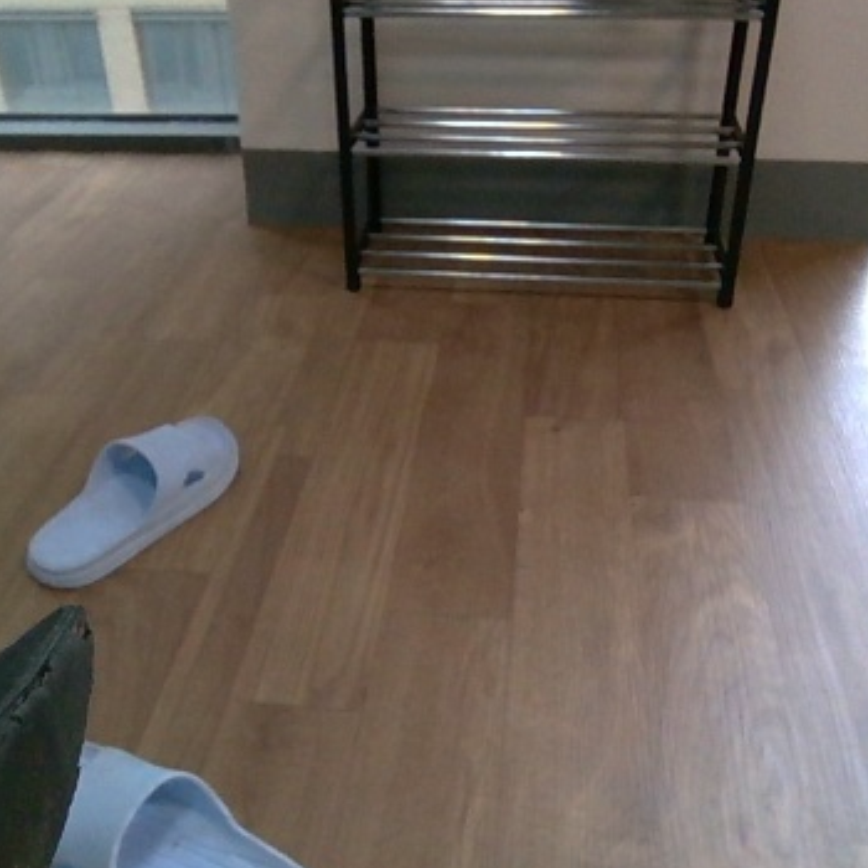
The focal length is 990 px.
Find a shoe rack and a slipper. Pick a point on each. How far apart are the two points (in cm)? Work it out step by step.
Shoe rack: pixel (502, 254), depth: about 145.4 cm
Slipper: pixel (155, 477), depth: about 89.3 cm
Difference across the image: about 46.5 cm
Depth difference = 145.4 - 89.3 = 56.1 cm
Total distance = sqrt(difference across the image^2 + depth difference^2) = sqrt(46.5^2 + 56.1^2) = 72.9 cm
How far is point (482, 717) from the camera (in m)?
0.74
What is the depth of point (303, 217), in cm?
152.6
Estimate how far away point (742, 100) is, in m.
1.36
